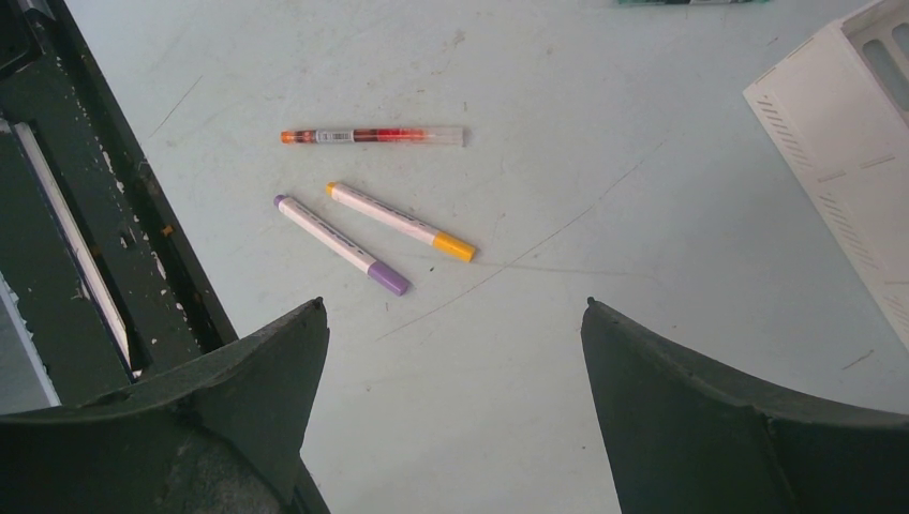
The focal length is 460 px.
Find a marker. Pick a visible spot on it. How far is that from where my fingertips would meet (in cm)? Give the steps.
Where the fingertips would meet: at (453, 309), depth ≈ 14.9 cm
Marker: at (288, 206), depth ≈ 35.2 cm
Forward = object depth − fingertip depth = 35.2 − 14.9 = 20.3 cm
Right of the fingertips ≈ -12.8 cm
Down from the fingertips ≈ -5.6 cm
Straight-line distance = √(forward² + right² + down²) = √(20.3² + (-12.8)² + (-5.6)²) = 24.6 cm
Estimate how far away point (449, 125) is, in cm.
35.7
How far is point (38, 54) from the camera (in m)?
0.38
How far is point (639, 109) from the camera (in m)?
0.35
